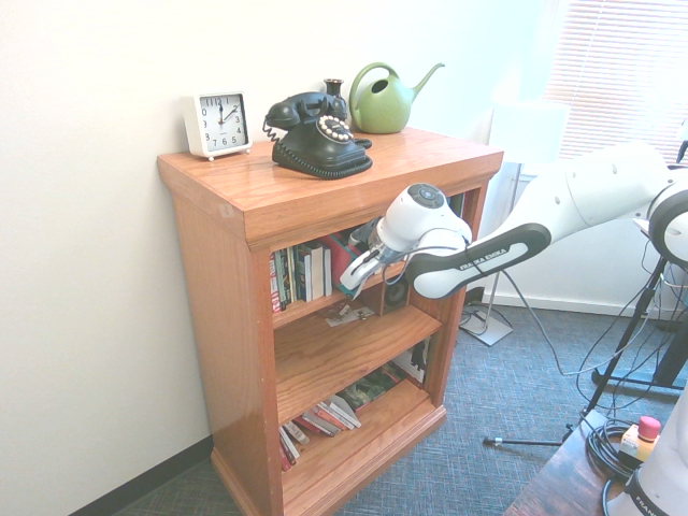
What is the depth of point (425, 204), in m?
0.781
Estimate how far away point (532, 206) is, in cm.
67.2
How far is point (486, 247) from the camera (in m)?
0.701
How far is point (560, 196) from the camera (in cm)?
65.1
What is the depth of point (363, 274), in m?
0.883
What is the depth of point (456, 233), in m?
0.815
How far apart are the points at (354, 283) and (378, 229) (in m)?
0.123
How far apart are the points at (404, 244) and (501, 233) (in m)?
0.213
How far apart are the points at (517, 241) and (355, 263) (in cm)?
32.5
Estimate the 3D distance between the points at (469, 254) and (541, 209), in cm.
12.9
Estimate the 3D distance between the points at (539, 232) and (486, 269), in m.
0.104
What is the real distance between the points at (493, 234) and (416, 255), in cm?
14.7
